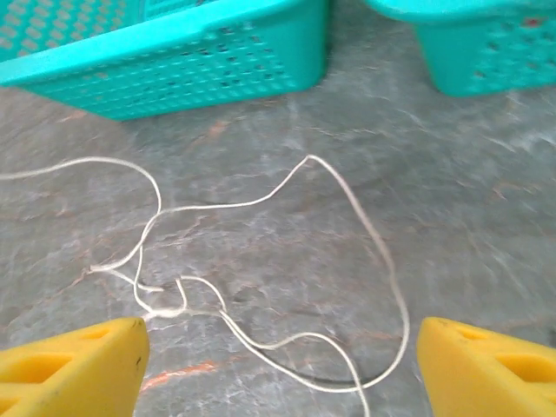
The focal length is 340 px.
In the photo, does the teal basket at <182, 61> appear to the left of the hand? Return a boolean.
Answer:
True
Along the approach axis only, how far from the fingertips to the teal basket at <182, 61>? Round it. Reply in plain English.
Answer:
6 inches from the fingertips.
